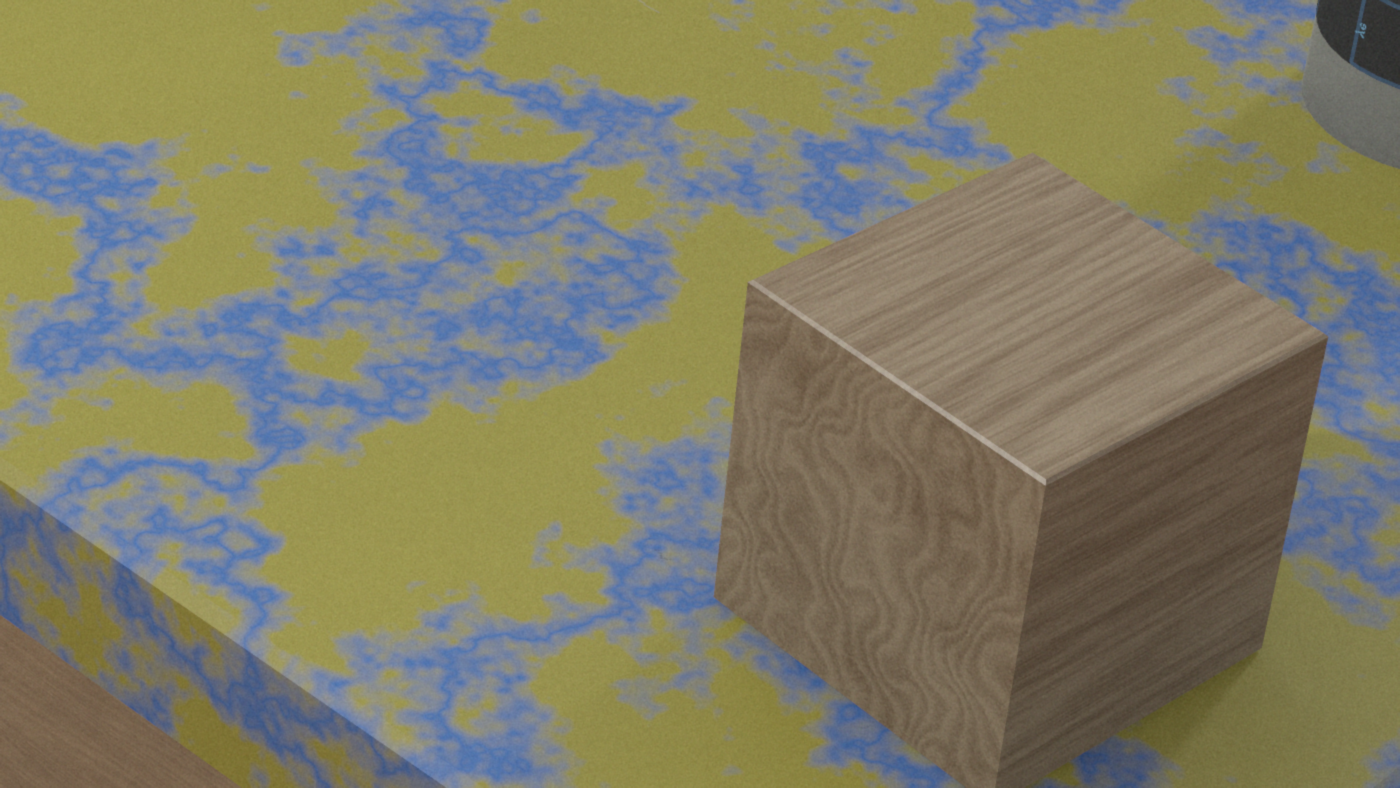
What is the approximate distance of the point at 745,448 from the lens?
1.816 ft

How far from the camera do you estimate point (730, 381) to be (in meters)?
0.616

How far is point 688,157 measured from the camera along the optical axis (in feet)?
2.186

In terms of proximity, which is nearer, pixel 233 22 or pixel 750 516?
pixel 750 516

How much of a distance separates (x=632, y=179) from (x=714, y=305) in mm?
37

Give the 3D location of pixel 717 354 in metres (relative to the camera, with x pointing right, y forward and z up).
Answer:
(0.003, 0.621, 0.006)

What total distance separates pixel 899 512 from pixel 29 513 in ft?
0.439

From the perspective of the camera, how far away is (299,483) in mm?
586

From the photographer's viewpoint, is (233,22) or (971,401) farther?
(233,22)

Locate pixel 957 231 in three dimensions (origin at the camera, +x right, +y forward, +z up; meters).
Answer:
(0.036, 0.553, 0.022)

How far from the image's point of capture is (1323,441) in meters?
0.616

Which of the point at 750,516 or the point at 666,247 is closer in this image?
the point at 750,516

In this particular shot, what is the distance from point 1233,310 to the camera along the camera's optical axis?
0.543 meters

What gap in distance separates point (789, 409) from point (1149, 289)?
0.052 meters

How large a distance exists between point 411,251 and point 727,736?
12.3cm

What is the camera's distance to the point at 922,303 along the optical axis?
1.766ft

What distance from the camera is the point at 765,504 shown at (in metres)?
0.555
